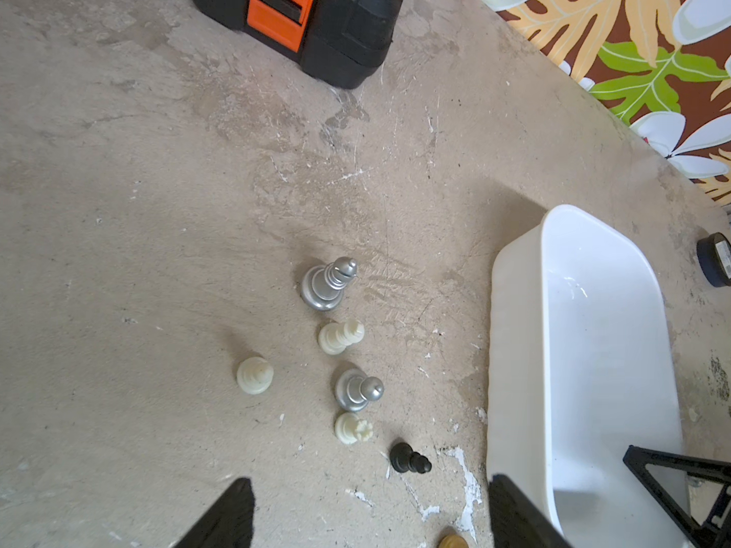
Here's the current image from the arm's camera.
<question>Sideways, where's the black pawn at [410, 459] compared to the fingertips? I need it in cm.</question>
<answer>right by 2.2 centimetres</answer>
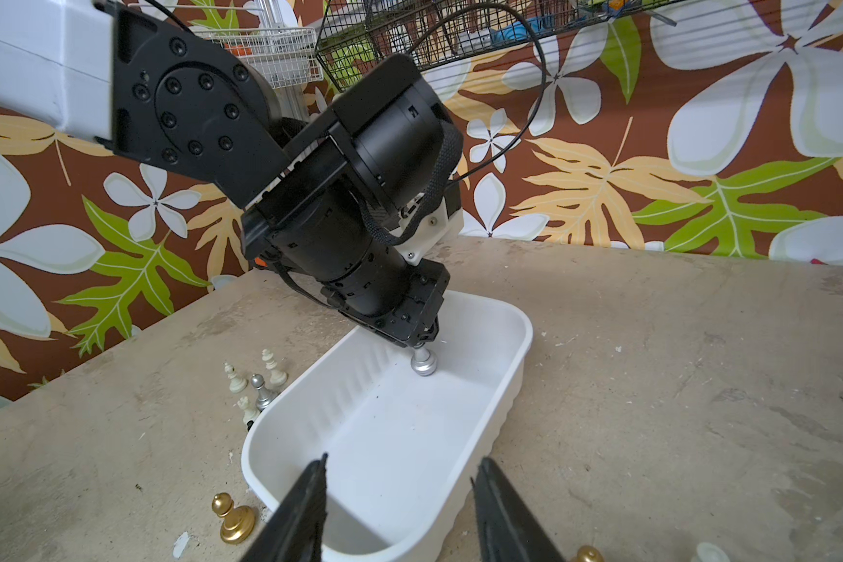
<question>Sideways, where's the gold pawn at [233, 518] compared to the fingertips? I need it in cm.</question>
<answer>left by 12.9 centimetres</answer>
